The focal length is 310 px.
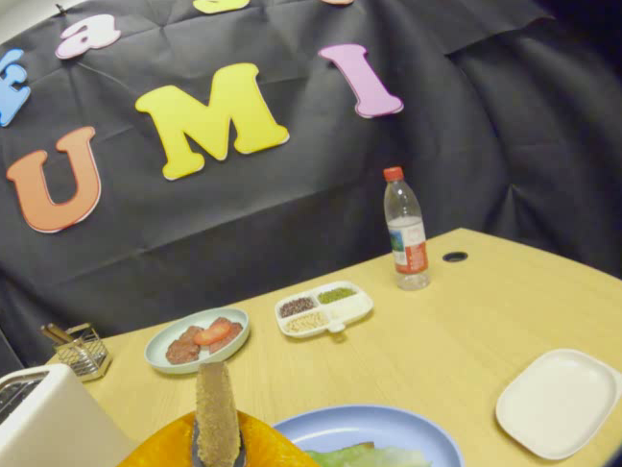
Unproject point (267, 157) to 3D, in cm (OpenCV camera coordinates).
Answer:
(-10.7, -23.6, 80.4)

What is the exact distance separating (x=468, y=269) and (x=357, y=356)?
300mm

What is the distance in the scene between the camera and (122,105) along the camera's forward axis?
693 mm

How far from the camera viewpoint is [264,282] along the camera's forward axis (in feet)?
2.696

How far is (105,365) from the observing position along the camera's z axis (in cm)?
45.1

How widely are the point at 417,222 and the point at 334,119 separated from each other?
1.609ft

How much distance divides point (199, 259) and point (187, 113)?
0.469m

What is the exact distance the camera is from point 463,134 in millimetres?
908

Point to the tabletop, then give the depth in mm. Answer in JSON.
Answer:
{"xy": [470, 345], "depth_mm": 320}

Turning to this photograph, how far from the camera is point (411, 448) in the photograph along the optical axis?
0.181 meters

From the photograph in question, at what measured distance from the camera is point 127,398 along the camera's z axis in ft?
1.149

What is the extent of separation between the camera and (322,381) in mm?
336

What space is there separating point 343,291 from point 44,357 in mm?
947

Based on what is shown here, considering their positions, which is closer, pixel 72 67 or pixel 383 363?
pixel 383 363

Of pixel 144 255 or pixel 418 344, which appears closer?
pixel 418 344

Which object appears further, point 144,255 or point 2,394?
point 144,255

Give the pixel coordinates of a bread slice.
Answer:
[217, 422]

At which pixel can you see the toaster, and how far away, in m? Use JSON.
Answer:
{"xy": [19, 446], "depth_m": 0.075}

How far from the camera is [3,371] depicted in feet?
1.589

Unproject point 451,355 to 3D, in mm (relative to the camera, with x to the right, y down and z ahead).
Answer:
(179, 153, 316)
